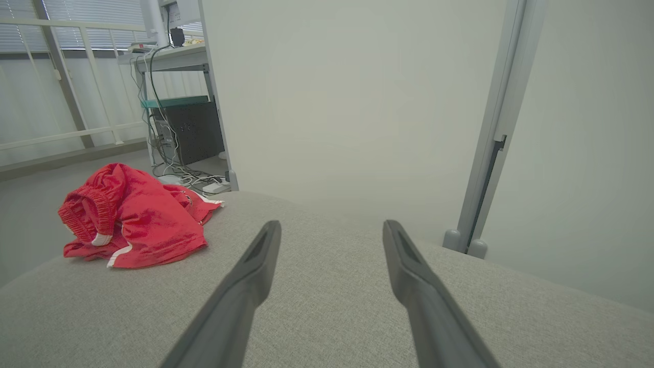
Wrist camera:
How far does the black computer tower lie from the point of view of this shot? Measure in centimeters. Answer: approx. 211.4 cm
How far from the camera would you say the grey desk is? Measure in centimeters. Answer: approx. 124.4 cm
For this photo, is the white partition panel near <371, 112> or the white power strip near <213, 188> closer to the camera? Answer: the white partition panel
